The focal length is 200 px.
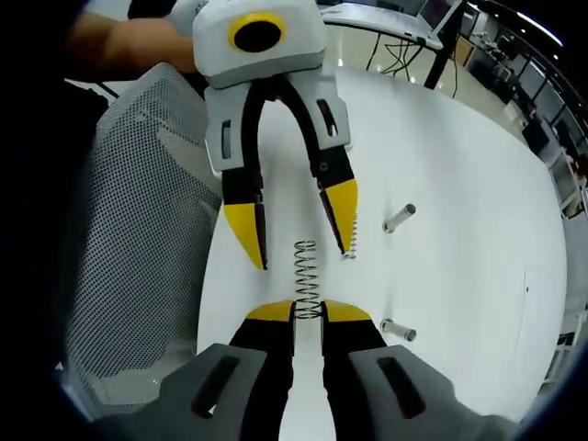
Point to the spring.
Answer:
(304, 266)

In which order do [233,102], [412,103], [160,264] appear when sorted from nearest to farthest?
[233,102] → [160,264] → [412,103]

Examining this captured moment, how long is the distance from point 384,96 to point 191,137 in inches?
13.91

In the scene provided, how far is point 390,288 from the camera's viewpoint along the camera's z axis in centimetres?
18.9

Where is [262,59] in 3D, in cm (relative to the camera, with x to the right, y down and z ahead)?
(-2.1, -8.4, 7.6)

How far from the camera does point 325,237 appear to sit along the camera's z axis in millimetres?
213

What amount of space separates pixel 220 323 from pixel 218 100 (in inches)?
8.40

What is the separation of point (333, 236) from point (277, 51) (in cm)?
18.2

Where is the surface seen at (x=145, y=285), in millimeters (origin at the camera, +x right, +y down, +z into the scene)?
(-168, 72, 150)

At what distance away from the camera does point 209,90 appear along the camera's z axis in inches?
3.86

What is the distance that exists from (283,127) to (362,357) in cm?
29.5

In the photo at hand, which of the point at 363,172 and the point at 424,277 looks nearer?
the point at 424,277

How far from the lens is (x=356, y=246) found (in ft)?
0.682

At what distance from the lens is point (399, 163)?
247 mm

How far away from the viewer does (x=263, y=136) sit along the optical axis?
0.269m

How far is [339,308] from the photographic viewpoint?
3.85 inches

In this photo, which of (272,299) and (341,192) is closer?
(341,192)

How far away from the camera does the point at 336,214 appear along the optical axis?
0.119m
